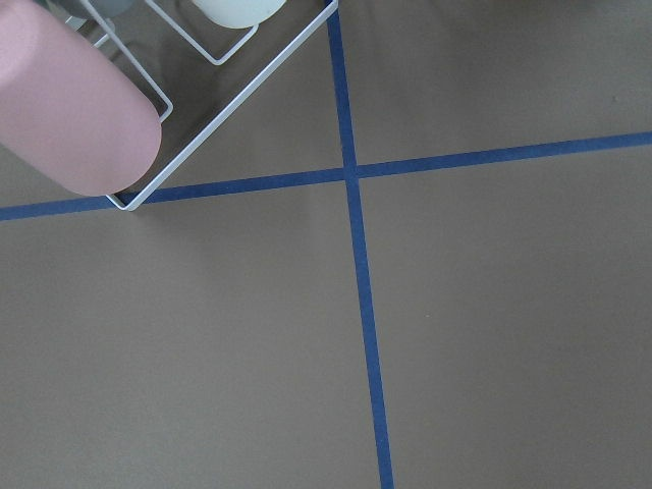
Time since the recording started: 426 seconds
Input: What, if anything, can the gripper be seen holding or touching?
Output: No gripper fingers are in view, so nothing can be seen being held.
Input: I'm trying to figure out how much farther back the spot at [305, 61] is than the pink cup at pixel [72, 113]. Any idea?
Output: Roughly 0.118 meters.
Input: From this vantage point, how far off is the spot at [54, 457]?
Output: Roughly 0.362 meters.
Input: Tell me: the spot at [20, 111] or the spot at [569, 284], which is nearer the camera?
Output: The spot at [20, 111].
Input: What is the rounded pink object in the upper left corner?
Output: A pink cup
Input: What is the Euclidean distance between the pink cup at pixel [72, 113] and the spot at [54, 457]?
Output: Roughly 0.272 meters.
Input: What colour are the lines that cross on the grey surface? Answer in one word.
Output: Blue
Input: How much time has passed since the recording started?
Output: 426 seconds
